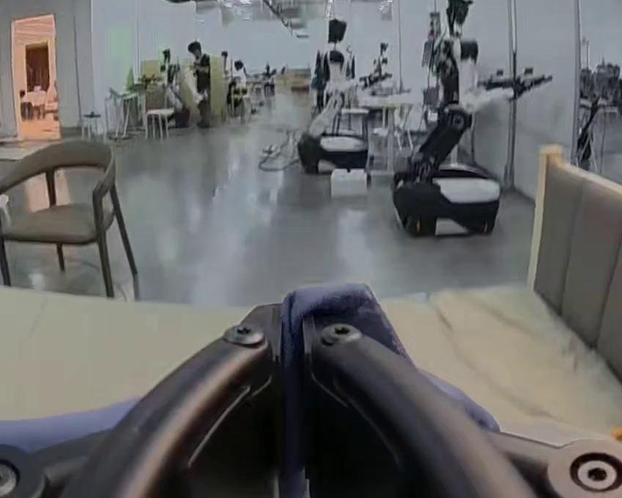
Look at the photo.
Need depth of the surface at column 497, row 167 from the camera.
[1] 358 cm [2] 640 cm [3] 1143 cm
[1]
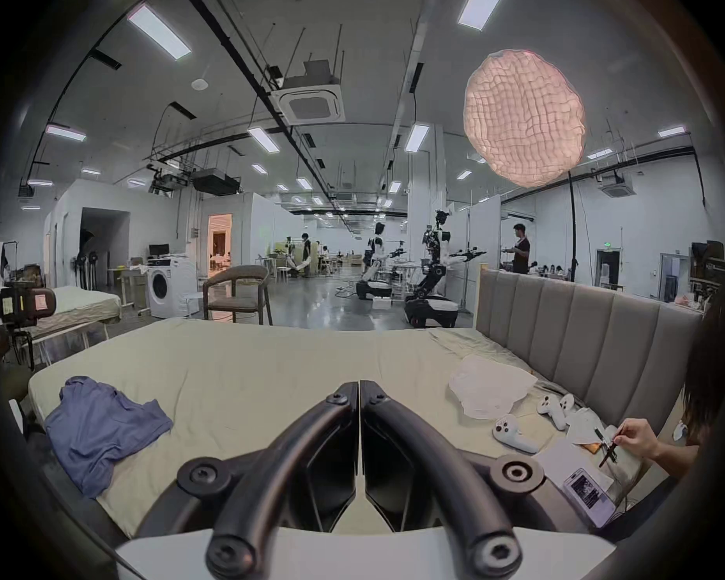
Need depth of the surface at column 448, row 414 from the camera.
[1] 50 cm [2] 24 cm
[1]
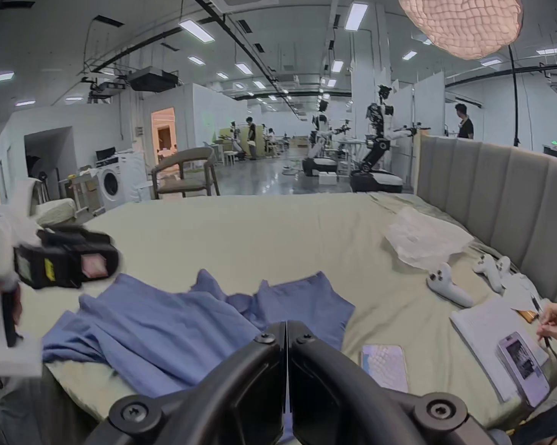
Need depth of the surface at column 311, row 158 from the camera.
[1] 1211 cm [2] 416 cm [3] 710 cm [4] 2065 cm
[2]
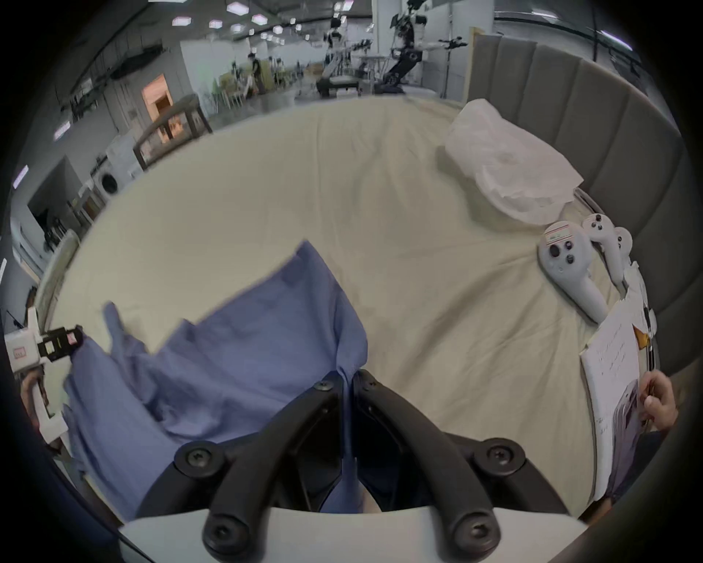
Need depth of the surface at column 469, row 371 from the camera.
[1] 19 cm [2] 13 cm
[2]
